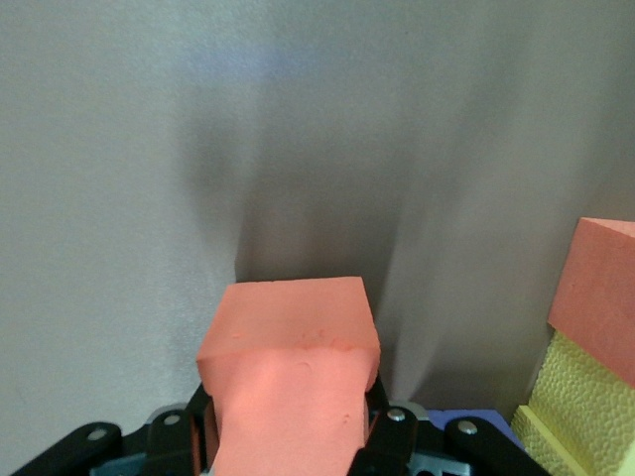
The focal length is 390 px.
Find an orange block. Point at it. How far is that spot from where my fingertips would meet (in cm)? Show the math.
Where the fingertips would meet: pixel (294, 379), depth: about 16.4 cm
Orange block: pixel (593, 302), depth: about 18.7 cm
Ahead = object depth - fingertip depth = 18.7 - 16.4 = 2.3 cm
Right of the fingertips: about 14.6 cm
Down from the fingertips: about -2.9 cm
Straight-line distance = sqrt(ahead^2 + right^2 + down^2) = sqrt(2.3^2 + 14.6^2 + (-2.9)^2) = 15.1 cm
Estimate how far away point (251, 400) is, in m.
0.127
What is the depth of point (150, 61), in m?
0.153
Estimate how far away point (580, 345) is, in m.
0.193
